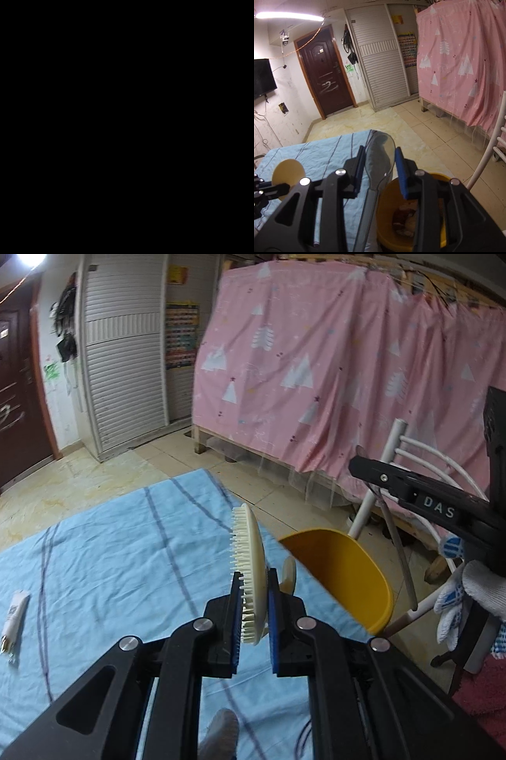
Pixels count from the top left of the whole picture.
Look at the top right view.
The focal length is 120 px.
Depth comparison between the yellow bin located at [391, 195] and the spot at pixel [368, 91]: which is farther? The spot at pixel [368, 91]
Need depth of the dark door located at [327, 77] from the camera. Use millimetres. 2259 mm
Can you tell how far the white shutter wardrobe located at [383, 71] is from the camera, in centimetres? 189.4 cm
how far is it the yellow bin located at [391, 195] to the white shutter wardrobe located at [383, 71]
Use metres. 1.943 m
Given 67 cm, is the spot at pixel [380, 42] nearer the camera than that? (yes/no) No
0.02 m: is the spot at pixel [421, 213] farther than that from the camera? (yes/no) Yes
